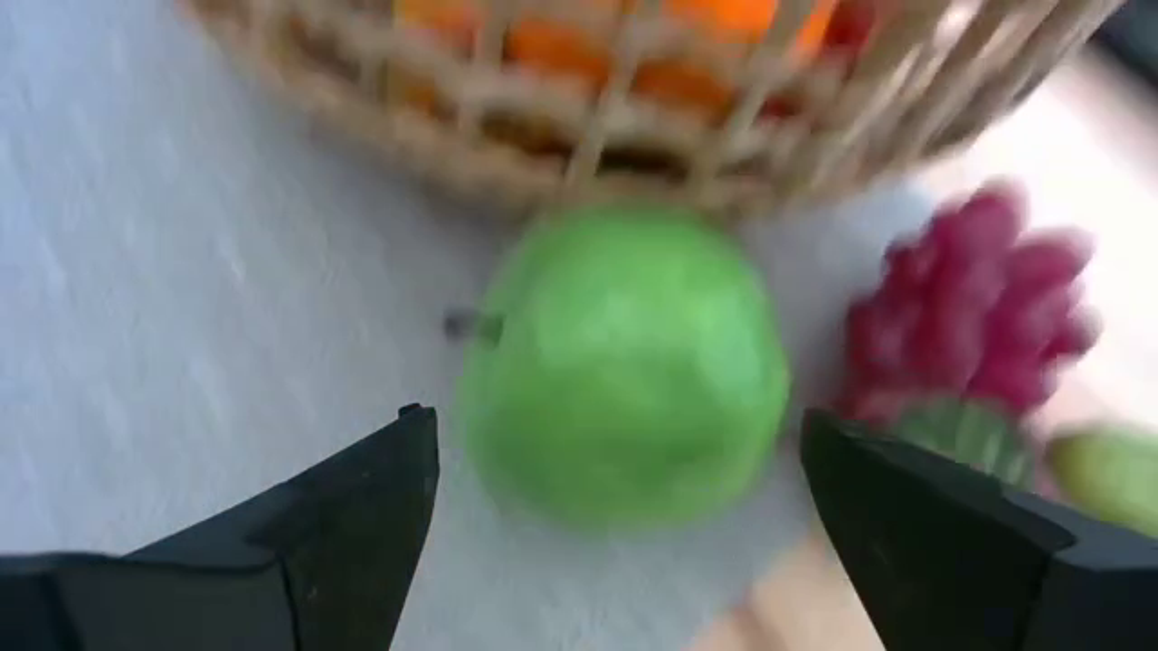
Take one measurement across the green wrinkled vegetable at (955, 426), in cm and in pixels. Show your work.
True span ≈ 3.3 cm
Opposite edges: (909, 407), (1032, 459)
Span in the image = √((1032 − 909)² + (459 − 407)²) = 134 px
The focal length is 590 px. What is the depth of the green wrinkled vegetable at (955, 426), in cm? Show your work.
Distance from the camera = focal length × true span ÷ span in the image = 590 × 3.3 ÷ 134 = 14.5 cm
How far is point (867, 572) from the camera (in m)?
0.089
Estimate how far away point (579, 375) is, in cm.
12.7
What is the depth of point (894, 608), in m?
0.083
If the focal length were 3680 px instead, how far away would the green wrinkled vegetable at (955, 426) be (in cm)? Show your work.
Distance from the camera = focal length × true span ÷ span in the image = 3680 × 3.3 ÷ 134 = 90.6 cm
